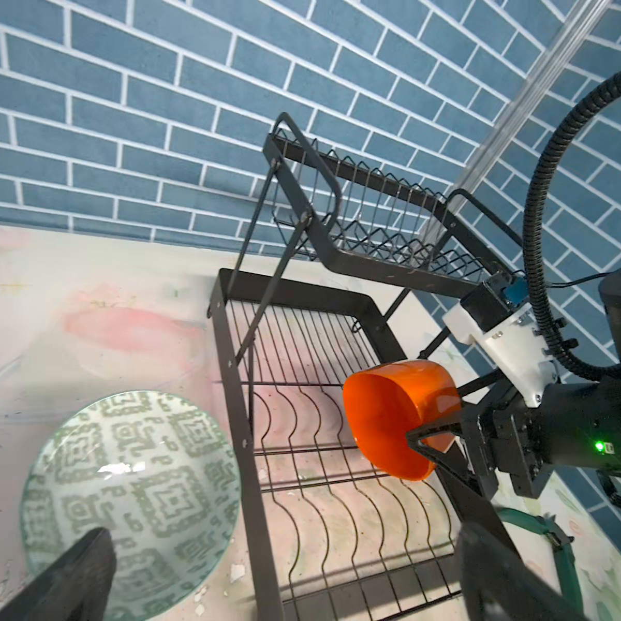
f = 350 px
Which side border of the image, left or right, has less space between it and the pale green patterned bowl at 136,469?
a) right b) left
=> b
To find the pale green patterned bowl at 136,469 in a copy of this photo flipped top-to-bottom, should you look on the right or left?
a) right b) left
=> b
